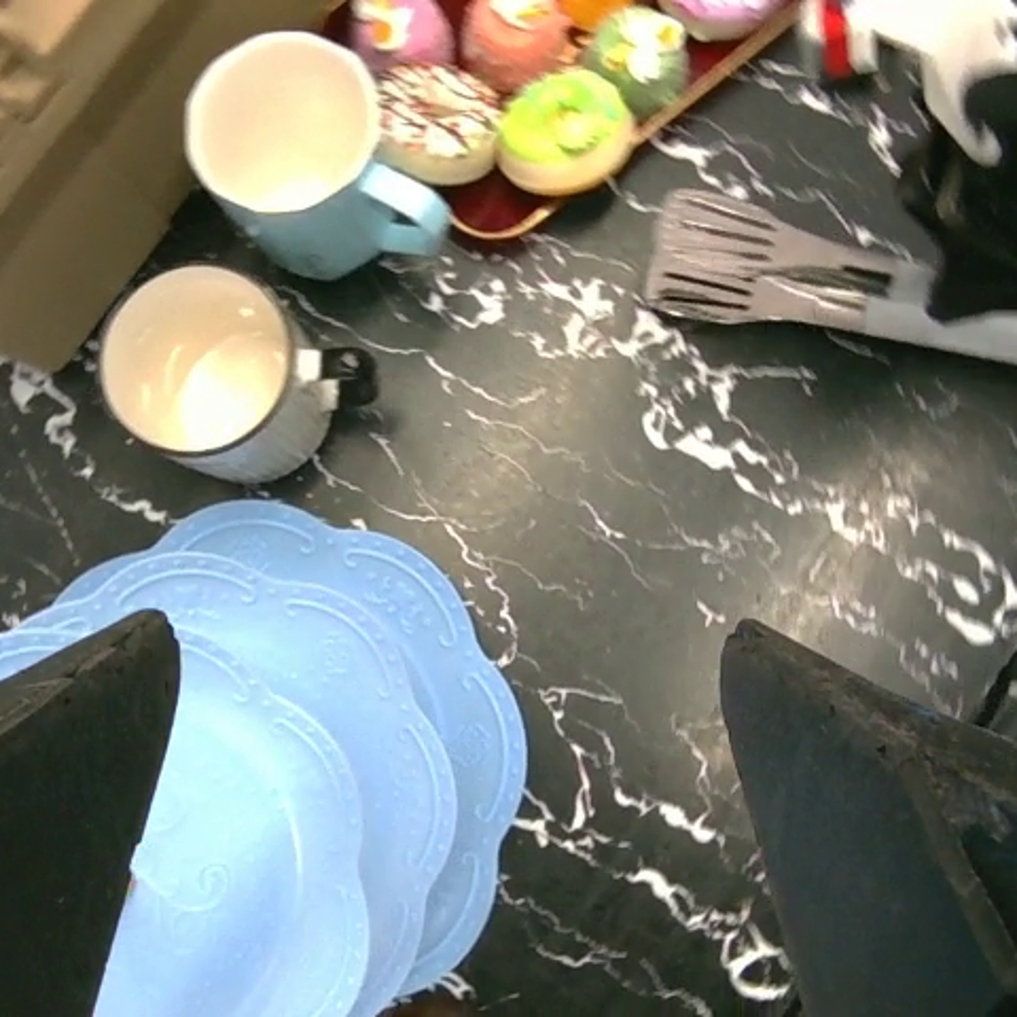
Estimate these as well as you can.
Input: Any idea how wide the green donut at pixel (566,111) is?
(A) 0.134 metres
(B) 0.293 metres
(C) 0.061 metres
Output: (C) 0.061 metres
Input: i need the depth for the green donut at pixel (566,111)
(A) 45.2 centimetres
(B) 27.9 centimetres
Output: (A) 45.2 centimetres
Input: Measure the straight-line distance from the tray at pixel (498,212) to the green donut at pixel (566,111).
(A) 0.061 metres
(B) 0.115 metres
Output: (A) 0.061 metres
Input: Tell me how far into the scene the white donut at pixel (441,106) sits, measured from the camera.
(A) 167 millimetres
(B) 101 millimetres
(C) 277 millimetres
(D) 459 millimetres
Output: (D) 459 millimetres
